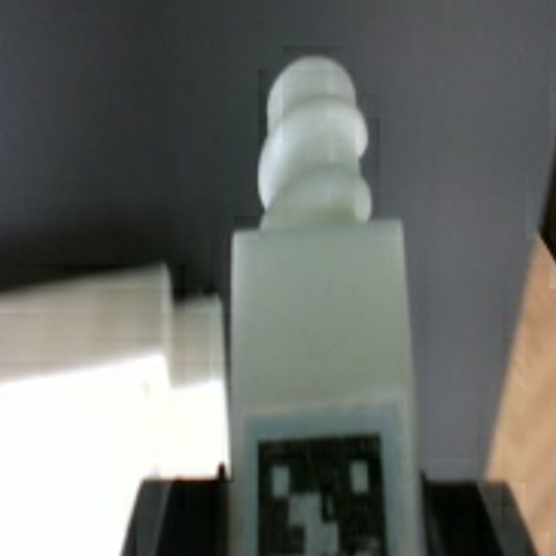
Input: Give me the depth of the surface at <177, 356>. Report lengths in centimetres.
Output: Looks like 19.6 centimetres.
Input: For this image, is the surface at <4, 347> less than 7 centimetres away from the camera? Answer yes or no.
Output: No.
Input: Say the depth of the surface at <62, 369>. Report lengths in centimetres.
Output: Roughly 17.7 centimetres.
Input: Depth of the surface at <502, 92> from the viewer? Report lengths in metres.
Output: Close to 0.201 metres.
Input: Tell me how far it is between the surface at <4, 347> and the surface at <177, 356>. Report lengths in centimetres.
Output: Around 6.2 centimetres, point to point.
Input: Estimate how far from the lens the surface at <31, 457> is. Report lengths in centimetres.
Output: Estimated at 21.5 centimetres.
